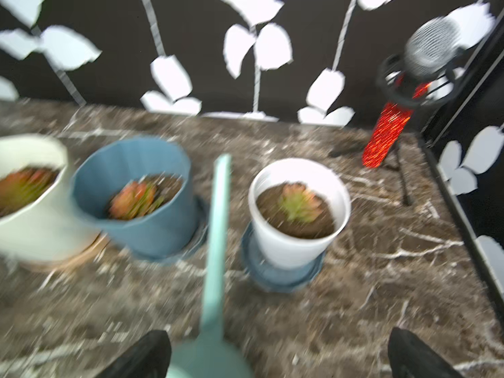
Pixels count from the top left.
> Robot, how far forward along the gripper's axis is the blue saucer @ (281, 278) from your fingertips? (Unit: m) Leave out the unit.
0.210
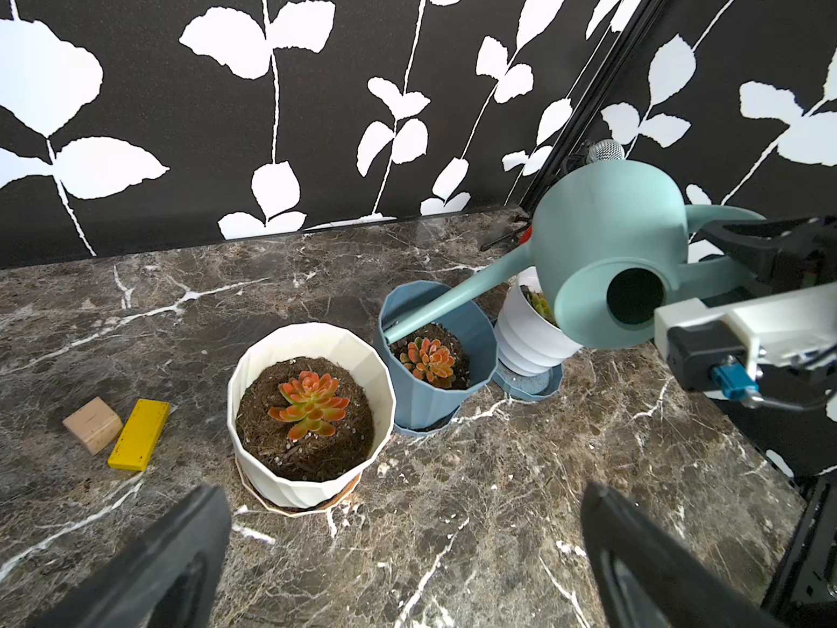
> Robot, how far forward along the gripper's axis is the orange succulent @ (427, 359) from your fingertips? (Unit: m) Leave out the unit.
0.262
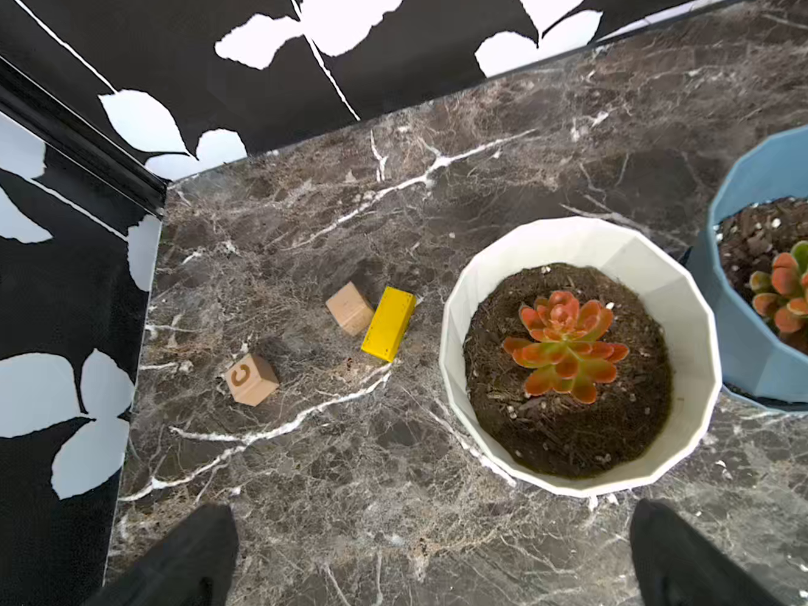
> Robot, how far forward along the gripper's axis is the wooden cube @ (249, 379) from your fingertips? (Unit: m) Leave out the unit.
0.224
